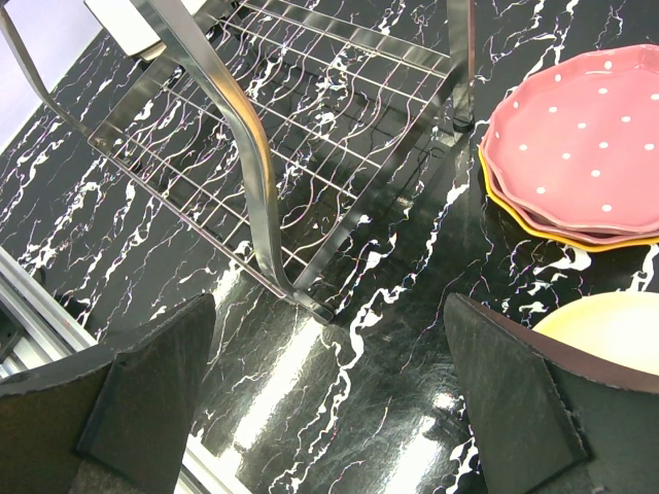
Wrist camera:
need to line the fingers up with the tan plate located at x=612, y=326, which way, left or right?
right
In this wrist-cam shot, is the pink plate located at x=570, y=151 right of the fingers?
yes
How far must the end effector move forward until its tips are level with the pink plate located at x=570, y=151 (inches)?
8.4
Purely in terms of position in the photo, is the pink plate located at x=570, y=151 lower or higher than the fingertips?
higher
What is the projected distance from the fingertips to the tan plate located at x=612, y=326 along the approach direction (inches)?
3.0
